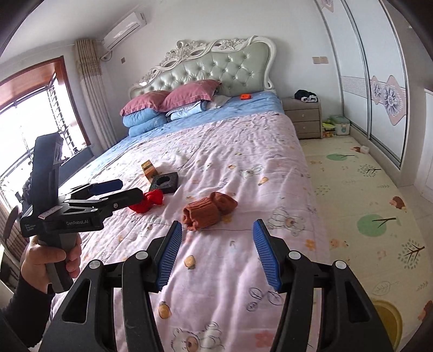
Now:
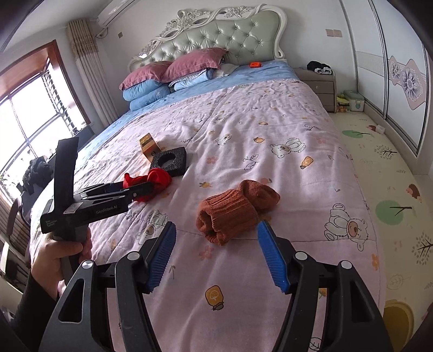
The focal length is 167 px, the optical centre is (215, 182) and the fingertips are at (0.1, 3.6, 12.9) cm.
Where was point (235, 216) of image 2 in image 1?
[204, 210]
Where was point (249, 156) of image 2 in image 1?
[223, 178]
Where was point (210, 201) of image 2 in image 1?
[190, 204]
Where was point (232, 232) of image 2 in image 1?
[202, 221]
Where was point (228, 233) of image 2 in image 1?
[200, 221]
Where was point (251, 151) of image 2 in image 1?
[225, 175]
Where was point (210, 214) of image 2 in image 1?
[189, 210]
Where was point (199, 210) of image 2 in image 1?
[183, 209]
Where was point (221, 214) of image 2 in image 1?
[196, 209]
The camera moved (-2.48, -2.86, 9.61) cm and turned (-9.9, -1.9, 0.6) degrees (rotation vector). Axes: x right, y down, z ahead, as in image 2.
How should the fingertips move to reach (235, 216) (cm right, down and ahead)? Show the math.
Same point in image 1: (204, 210)
Lens distortion: small
Without the rotation = (204, 210) rotated by (9.9, 1.9, -0.6) degrees = (210, 181)
Parallax in y = 181 - 216 = -35 px
Pixels from centre = 181 - 182 = -1 px
Depth = (focal length · move down - pixels from centre · move ahead) / parallax = (167 · (-2.86) - (-1) · 9.61) / (-35) = (-477.62 - (-9.61)) / (-35) = -468.01 / (-35) = 13.4 cm
Right of the camera = (x - centre x) · depth / focal length = (235 - 215) · 13.4 / 167 = 1.6 cm
Down from the camera = (y - centre y) · depth / focal length = (216 - 182) · 13.4 / 167 = 2.7 cm
From the fingertips = (right, down, depth) - fingertips = (1.6, 2.7, 13.4) - (0.1, 3.6, 12.9) = (1.5, -0.9, 0.5) cm
Between the fingers? maybe
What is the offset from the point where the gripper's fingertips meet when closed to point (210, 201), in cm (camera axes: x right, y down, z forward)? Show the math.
Same point in image 1: (190, 204)
Lens distortion: small
Without the rotation = (190, 204) rotated by (9.9, 1.9, -0.6) degrees = (196, 175)
Parallax in y = 175 - 201 = -26 px
Pixels from centre = 175 - 182 = -7 px
Depth = (focal length · move down - pixels from centre · move ahead) / parallax = (167 · (-2.86) - (-7) · 9.61) / (-26) = (-477.62 - (-67.27)) / (-26) = -410.35 / (-26) = 15.8 cm
Right of the camera = (x - centre x) · depth / focal length = (210 - 215) · 15.8 / 167 = -0.5 cm
Down from the camera = (y - centre y) · depth / focal length = (201 - 182) · 15.8 / 167 = 1.8 cm
From the fingertips = (right, down, depth) - fingertips = (-0.5, 1.8, 15.8) - (0.1, 3.6, 12.9) = (-0.6, -1.8, 2.9) cm
Between the fingers? no
